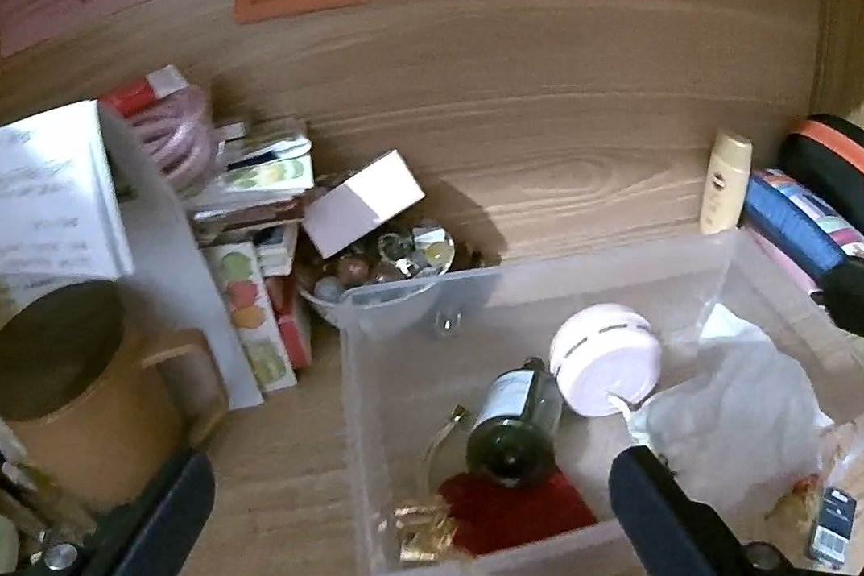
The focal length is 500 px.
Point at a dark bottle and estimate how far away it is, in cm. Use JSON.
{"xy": [514, 433], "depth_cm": 20.9}
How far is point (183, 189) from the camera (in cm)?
23.1
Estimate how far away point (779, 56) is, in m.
0.324
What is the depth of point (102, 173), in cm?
14.4
